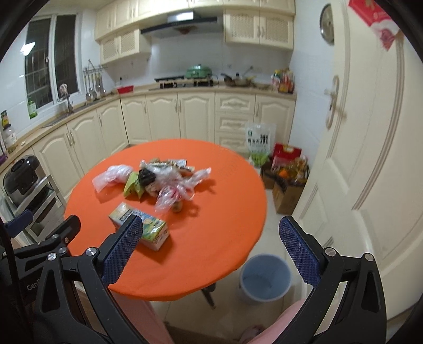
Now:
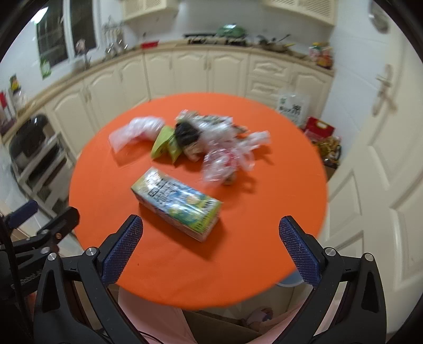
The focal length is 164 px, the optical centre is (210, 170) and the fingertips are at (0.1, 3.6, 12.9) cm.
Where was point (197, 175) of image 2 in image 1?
[155, 207]
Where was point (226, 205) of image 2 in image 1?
[175, 226]
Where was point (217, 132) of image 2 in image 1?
[165, 174]
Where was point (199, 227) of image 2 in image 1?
[152, 240]
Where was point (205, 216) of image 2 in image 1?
[156, 232]
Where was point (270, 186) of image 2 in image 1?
[211, 210]
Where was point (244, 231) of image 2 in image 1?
[188, 243]
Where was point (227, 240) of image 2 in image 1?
[175, 250]
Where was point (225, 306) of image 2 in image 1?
[174, 296]
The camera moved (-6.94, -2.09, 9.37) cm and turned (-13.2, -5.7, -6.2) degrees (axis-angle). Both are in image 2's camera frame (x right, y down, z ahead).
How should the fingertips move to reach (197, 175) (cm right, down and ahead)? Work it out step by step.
Match in image 1: (155, 207)
Lens distortion: too large to triangulate
Depth by eye ≈ 27.9 cm
Right of the camera = (x − centre x) × depth ÷ focal length = (197 − 210) × 27.9 ÷ 164 = -2.2 cm
Down from the camera = (y − centre y) × depth ÷ focal length = (175 − 170) × 27.9 ÷ 164 = 0.9 cm
Offset = (right, down, depth) − fingertips = (-2.2, 0.9, 27.9) − (0.1, 3.6, 12.9) = (-2.3, -2.7, 15.0) cm
Between the fingers? no
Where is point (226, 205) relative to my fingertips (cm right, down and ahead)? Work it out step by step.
Match in image 1: (175, 226)
Lens distortion: too large to triangulate
Depth by eye ≈ 24.0 cm
Right of the camera ≈ 2.5 cm
Down from the camera ≈ 5.2 cm
Offset = (right, down, depth) − fingertips = (2.5, 5.2, 24.0) − (0.1, 3.6, 12.9) = (2.4, 1.6, 11.1) cm
Between the fingers? no
